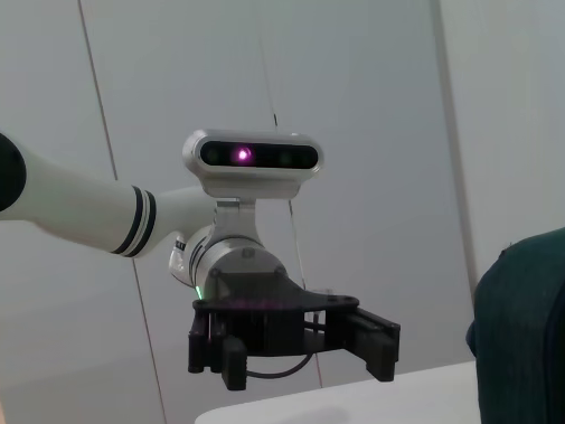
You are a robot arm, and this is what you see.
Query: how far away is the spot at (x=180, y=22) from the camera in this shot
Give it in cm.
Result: 157
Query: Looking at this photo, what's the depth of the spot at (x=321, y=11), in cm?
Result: 154
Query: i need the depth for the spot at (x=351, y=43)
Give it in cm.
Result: 154
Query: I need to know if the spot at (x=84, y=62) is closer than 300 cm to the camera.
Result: Yep.
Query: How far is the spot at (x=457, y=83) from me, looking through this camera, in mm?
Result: 1429
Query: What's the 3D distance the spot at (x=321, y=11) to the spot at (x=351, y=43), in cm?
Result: 10
